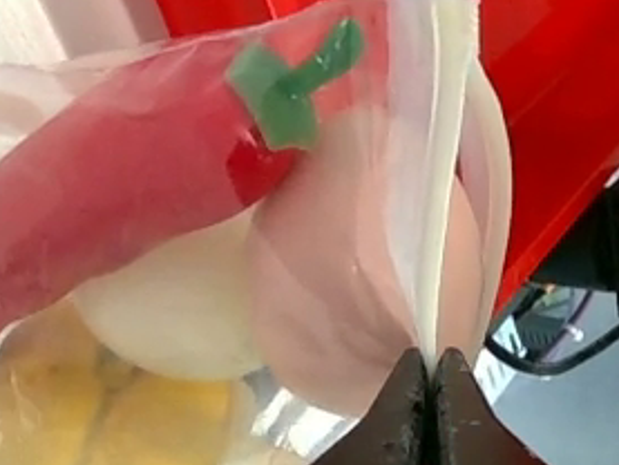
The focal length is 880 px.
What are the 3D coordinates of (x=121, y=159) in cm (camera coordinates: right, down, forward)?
(-3.1, -1.2, 15.3)

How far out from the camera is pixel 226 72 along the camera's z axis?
0.144 meters

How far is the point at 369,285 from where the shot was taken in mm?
144

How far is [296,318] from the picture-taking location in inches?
6.08

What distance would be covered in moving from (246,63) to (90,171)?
1.36 inches

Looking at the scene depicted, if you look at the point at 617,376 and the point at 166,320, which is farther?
the point at 617,376

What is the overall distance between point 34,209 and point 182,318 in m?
0.032

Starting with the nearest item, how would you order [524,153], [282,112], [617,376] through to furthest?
1. [282,112]
2. [524,153]
3. [617,376]

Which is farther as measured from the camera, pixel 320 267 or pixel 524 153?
pixel 524 153

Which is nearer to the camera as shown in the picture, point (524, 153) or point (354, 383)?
point (354, 383)

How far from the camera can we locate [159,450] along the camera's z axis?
18.2 cm

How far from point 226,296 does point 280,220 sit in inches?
0.79

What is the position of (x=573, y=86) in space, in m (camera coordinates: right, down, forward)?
(0.166, -0.093, 0.534)

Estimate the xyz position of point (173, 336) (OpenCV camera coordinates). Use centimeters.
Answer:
(-2.6, 2.0, 17.1)

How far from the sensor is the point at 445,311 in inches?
5.59

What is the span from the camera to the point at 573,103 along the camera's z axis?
1.683 feet

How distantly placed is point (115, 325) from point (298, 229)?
48 mm

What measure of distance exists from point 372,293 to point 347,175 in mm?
20

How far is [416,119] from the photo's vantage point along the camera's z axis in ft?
0.442

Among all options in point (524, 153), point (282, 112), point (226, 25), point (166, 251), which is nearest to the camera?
point (282, 112)

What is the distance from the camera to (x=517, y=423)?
1.843ft

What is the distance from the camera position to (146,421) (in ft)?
0.598

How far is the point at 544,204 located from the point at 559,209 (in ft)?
0.033
